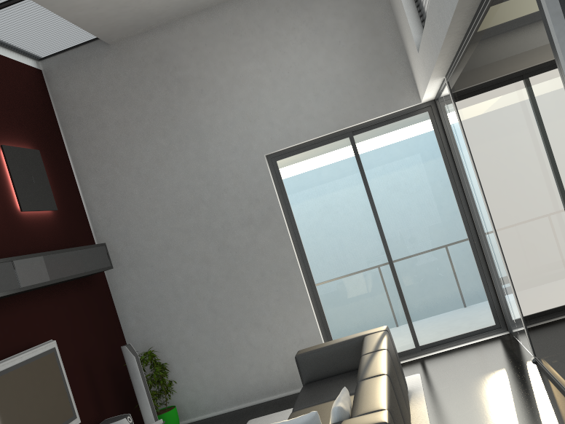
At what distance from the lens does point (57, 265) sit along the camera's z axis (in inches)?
241

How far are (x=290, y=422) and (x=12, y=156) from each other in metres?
4.22

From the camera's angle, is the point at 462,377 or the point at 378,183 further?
the point at 378,183

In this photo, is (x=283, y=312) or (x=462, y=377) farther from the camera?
(x=283, y=312)

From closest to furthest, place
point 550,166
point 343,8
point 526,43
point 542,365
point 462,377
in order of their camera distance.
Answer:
1. point 526,43
2. point 550,166
3. point 542,365
4. point 462,377
5. point 343,8

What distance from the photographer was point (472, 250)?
7151 mm

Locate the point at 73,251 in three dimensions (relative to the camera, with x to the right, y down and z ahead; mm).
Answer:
(-2090, 397, 6509)

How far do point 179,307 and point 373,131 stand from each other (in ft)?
9.94

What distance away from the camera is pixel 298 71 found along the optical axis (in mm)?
7300

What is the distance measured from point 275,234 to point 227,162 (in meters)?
1.00

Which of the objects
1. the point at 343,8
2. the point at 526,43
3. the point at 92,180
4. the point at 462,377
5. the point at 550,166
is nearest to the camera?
the point at 526,43

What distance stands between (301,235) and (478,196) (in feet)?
7.02

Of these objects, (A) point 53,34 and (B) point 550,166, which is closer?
(B) point 550,166

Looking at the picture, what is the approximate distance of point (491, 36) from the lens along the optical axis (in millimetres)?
3643

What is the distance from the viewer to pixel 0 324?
5.54 metres

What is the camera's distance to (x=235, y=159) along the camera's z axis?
743 cm

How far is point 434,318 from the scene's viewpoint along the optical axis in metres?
7.23

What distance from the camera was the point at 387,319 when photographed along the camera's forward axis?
7291mm

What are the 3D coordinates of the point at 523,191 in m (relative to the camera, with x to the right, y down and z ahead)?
(1.53, -0.13, 4.06)

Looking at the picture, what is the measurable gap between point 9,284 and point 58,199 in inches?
79.3

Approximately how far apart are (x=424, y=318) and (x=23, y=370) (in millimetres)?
4188

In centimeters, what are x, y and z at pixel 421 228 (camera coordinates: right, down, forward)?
(157, 18, 724)

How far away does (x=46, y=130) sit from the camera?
7.44 meters
